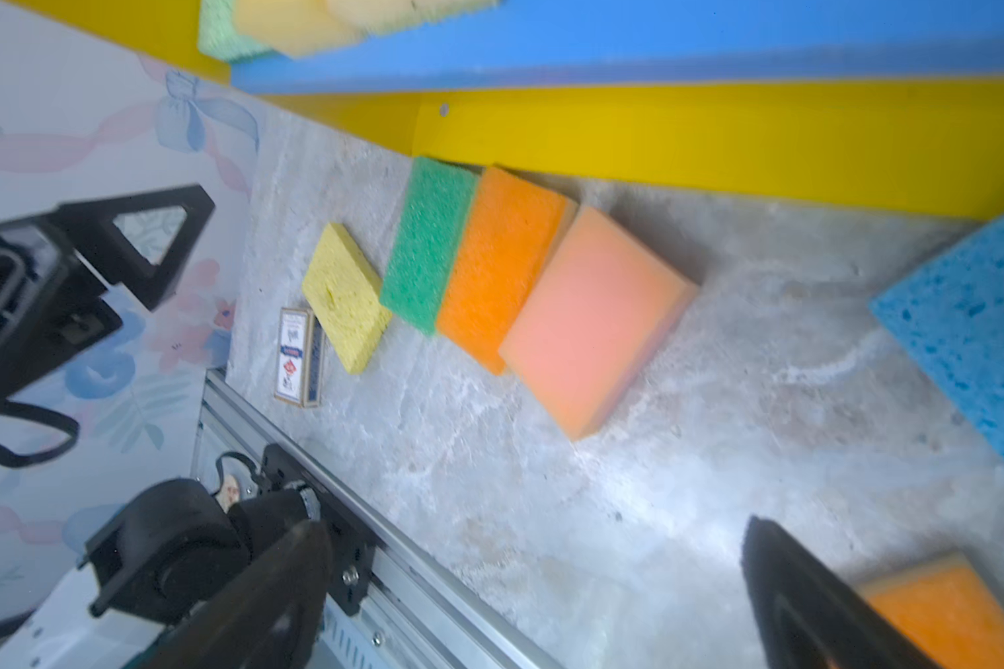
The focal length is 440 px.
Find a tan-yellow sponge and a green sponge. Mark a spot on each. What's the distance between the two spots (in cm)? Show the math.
Tan-yellow sponge: pixel (342, 281), depth ≈ 40.5 cm
Green sponge: pixel (439, 190), depth ≈ 33.0 cm
Offset across the image ≈ 12.1 cm
Depth offset = 40.5 - 33.0 = 7.5 cm
Total distance = sqrt(offset across the image^2 + depth offset^2) = sqrt(12.1^2 + 7.5^2) = 14.2 cm
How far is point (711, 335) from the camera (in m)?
0.23
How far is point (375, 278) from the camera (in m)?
0.39
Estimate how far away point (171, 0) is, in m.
0.23
